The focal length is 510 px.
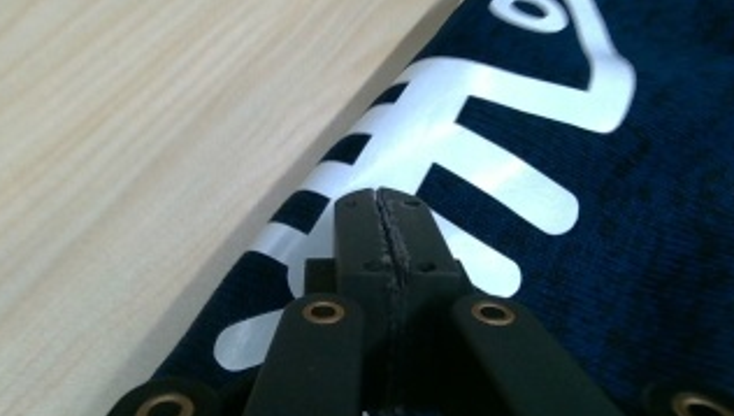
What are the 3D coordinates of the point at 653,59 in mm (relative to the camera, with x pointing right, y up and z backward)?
(102, 53, -186)

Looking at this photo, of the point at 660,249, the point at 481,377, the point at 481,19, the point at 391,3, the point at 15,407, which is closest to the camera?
the point at 481,377

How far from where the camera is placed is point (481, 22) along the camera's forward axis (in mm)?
178

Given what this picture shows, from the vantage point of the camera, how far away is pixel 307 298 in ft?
0.245

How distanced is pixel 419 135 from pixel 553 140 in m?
0.044

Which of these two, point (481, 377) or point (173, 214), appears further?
point (173, 214)

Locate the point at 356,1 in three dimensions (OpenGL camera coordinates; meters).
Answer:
(-0.005, 0.085, -0.205)

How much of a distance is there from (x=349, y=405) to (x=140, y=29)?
0.569ft

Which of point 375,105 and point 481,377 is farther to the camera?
point 375,105

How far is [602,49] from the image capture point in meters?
0.182

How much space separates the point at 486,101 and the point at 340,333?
0.117 meters

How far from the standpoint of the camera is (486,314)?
75mm

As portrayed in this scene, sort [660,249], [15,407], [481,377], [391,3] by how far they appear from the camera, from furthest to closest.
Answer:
[391,3]
[660,249]
[15,407]
[481,377]

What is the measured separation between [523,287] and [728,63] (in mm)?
125

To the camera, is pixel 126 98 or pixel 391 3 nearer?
pixel 126 98

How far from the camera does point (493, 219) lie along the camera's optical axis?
0.468ft

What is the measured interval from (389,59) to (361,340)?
5.90 inches

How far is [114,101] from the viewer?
16.6 cm

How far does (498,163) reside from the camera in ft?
0.502

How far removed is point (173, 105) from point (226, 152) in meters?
0.026

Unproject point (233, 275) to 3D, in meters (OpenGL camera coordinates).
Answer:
(-0.033, -0.016, -0.121)

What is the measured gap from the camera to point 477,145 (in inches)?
6.11

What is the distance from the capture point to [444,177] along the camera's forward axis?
146 mm
